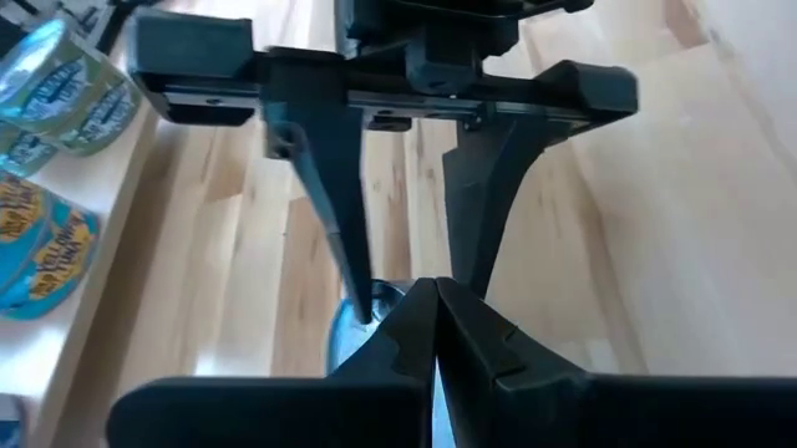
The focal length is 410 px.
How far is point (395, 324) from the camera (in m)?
0.076
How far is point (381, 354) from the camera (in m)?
0.064
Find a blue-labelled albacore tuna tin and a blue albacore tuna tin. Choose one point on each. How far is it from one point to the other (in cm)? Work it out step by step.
Blue-labelled albacore tuna tin: at (42, 281), depth ≈ 23.9 cm
Blue albacore tuna tin: at (47, 229), depth ≈ 24.1 cm
Offset across the image ≈ 3.1 cm
Depth offset = 24.1 - 23.9 = 0.2 cm
Distance = √(offset across the image² + depth offset²) = √(3.1² + 0.2²) = 3.1 cm
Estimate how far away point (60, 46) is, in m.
0.283
